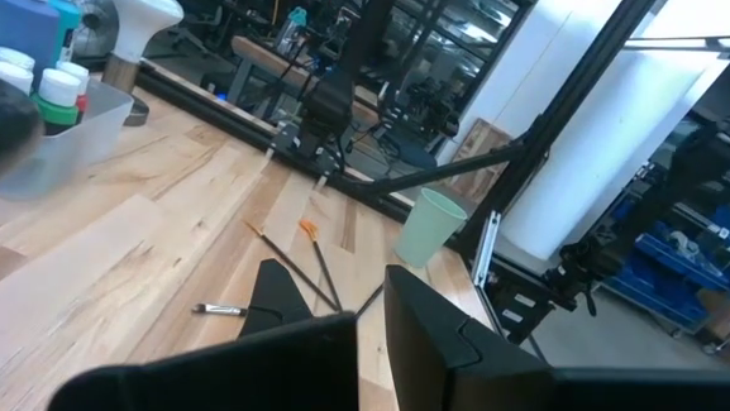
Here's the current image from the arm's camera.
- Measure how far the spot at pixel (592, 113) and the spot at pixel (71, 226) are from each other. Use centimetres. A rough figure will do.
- Around 407 cm.
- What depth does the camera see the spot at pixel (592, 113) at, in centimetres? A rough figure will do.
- Estimated at 363 cm.
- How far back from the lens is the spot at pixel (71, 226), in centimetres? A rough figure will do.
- It's roughly 34 cm from the lens.
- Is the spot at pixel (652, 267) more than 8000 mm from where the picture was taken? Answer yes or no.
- No
